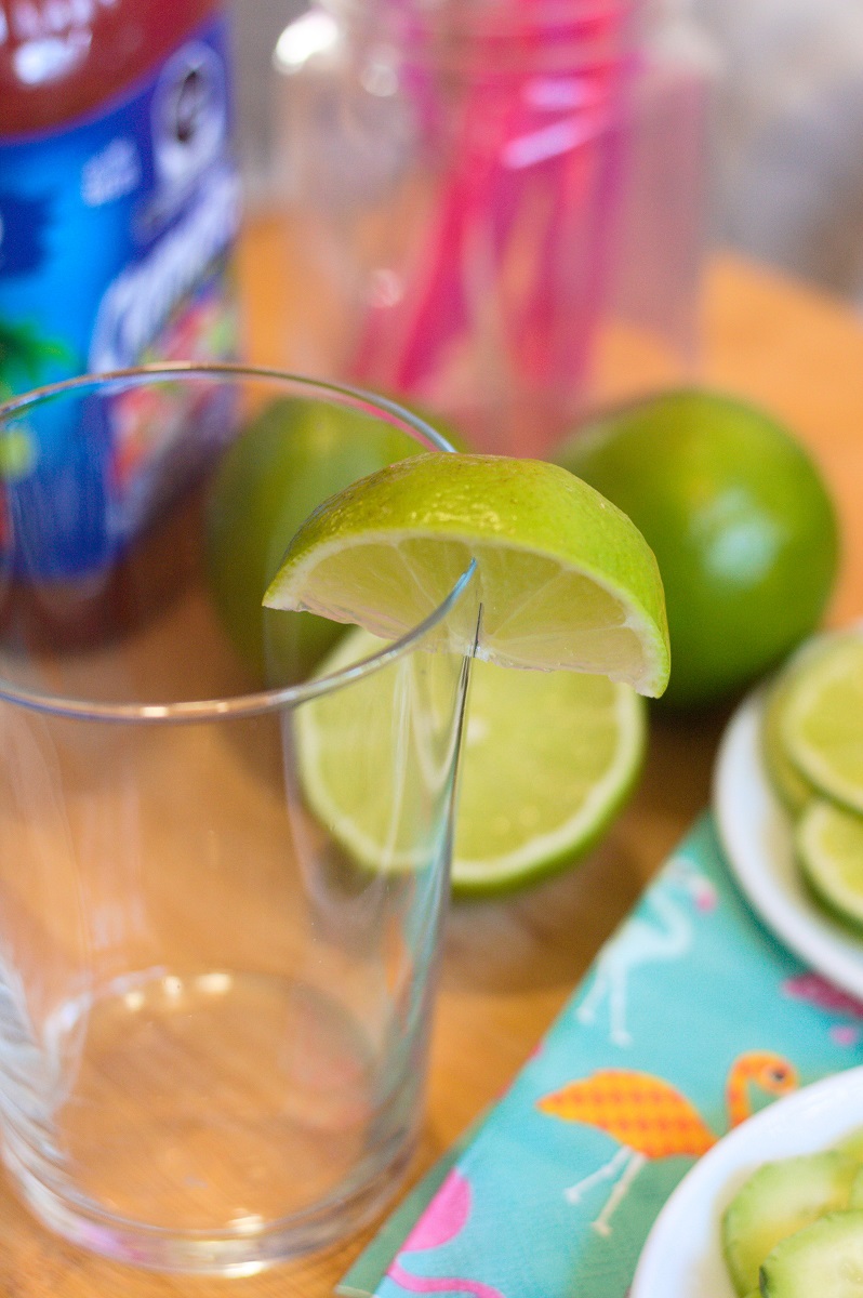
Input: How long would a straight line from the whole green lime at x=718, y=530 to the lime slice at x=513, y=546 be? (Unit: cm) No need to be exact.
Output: 13cm
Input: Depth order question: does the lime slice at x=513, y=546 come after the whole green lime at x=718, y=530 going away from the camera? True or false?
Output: False
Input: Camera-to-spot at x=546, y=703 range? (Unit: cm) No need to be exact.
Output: 40cm
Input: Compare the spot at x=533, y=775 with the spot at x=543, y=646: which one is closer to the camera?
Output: The spot at x=543, y=646
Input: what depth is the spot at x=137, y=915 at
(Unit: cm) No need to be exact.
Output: 33cm
